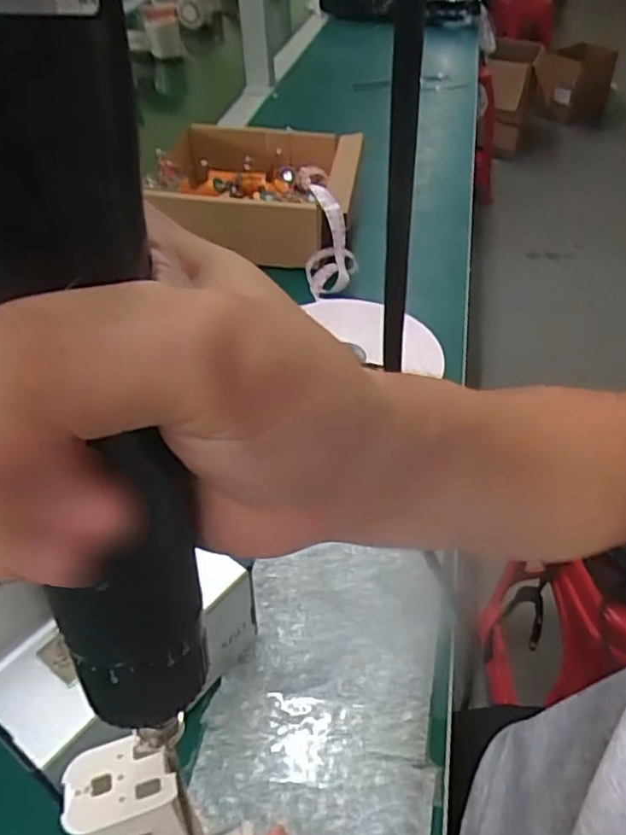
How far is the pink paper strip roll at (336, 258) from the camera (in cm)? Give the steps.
Opposite edges: (323, 173), (332, 295)
Real span ≈ 12.9 cm
Apparent span = √((332 − 323)² + (295 − 173)²) = 122 px
Focal length ≈ 650 px
Depth = focal length × real span / apparent span = 650 × 12.9 / 122 = 68.7 cm
